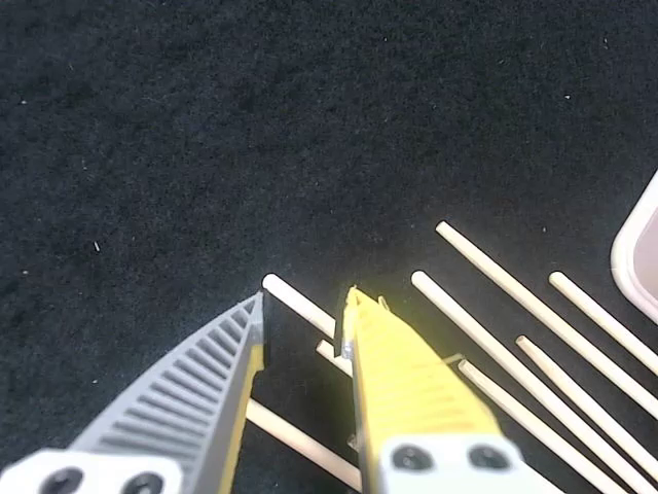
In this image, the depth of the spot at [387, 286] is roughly 169 mm.
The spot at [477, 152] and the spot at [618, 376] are 98 mm apart.
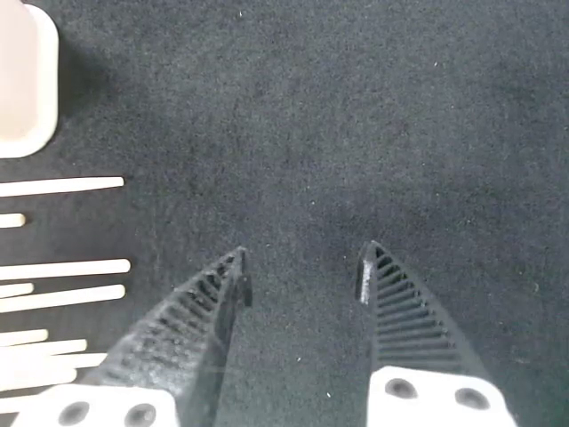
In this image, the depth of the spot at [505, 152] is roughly 177 mm.
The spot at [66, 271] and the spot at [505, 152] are 197 mm apart.
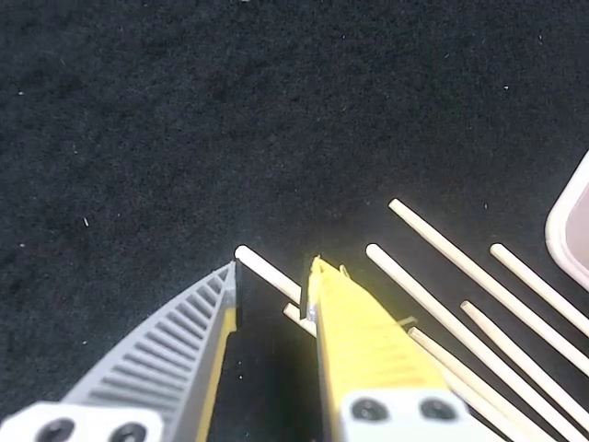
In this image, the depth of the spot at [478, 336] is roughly 171 mm.
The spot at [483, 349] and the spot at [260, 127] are 128 mm apart.
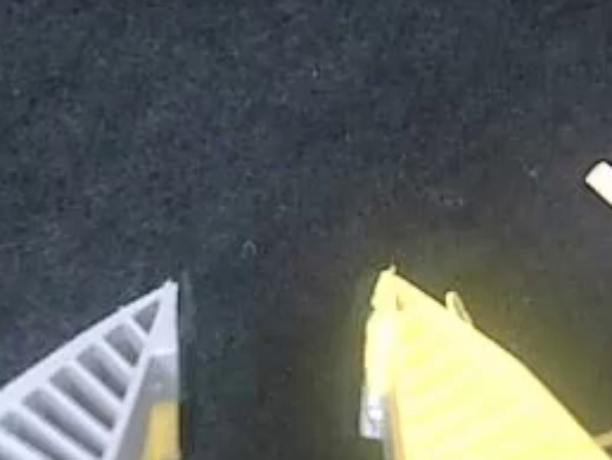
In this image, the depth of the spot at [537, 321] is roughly 172 mm.
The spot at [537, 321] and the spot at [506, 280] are 8 mm apart.
